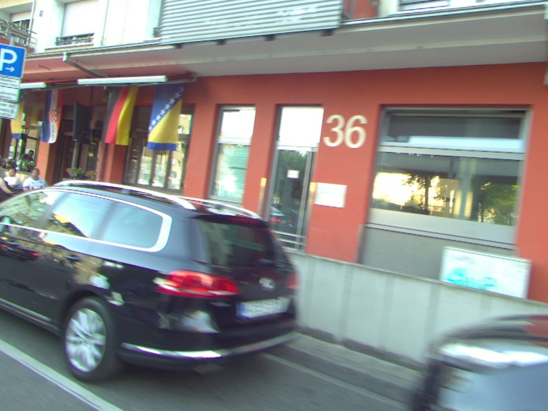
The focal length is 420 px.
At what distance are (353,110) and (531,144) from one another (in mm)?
3002

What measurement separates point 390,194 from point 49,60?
8881 mm

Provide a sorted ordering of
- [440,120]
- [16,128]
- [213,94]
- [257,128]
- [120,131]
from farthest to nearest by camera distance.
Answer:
1. [16,128]
2. [120,131]
3. [213,94]
4. [257,128]
5. [440,120]

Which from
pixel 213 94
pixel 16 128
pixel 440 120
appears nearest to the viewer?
pixel 440 120

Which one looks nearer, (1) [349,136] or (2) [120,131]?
(1) [349,136]

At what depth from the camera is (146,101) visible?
10.9 meters

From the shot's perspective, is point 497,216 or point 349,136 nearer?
point 497,216

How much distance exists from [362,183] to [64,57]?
7.90m

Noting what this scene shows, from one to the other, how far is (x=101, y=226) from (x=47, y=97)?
434 inches

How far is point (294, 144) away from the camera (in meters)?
8.35

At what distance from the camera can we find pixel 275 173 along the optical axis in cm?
862

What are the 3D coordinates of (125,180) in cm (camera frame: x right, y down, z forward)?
(-386, -64, 1170)

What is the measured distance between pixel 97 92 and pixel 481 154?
10.3 m

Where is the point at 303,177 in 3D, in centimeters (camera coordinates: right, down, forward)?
(71, -63, 986)

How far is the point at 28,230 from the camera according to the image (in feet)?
13.6

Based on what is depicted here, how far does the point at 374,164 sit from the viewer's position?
23.9 feet

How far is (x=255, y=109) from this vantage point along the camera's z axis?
8.94m

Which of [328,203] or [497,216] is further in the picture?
[328,203]

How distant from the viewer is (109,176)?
1147 cm

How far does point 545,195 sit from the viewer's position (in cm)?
563

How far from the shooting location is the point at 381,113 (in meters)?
7.29

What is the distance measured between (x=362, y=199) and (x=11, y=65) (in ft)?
24.1

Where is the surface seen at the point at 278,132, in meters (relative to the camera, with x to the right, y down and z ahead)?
(0.11, -1.42, 8.67)
